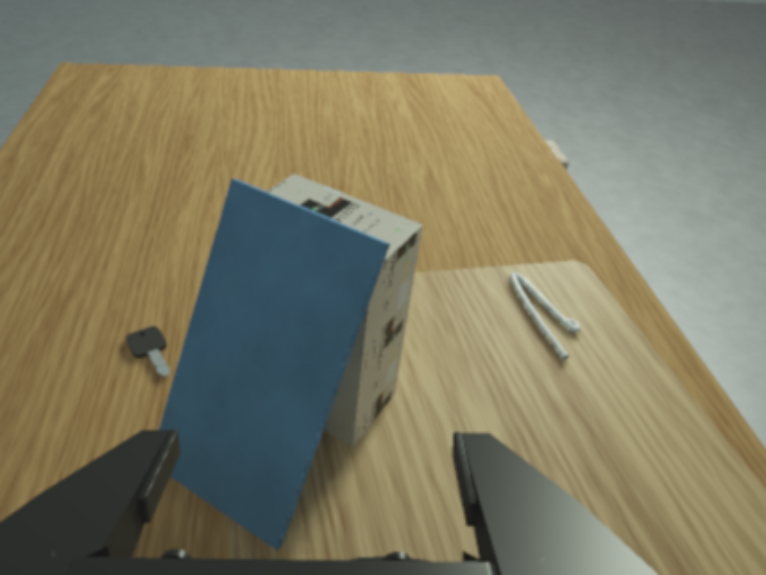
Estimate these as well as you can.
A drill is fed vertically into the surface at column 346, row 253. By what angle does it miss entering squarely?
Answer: 61 deg
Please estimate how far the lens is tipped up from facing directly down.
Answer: 51 deg
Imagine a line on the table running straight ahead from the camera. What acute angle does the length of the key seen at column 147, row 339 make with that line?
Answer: 40 deg
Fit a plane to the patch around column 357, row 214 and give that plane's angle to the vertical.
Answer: 90 deg
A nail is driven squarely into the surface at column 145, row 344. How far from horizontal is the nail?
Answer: 89 deg
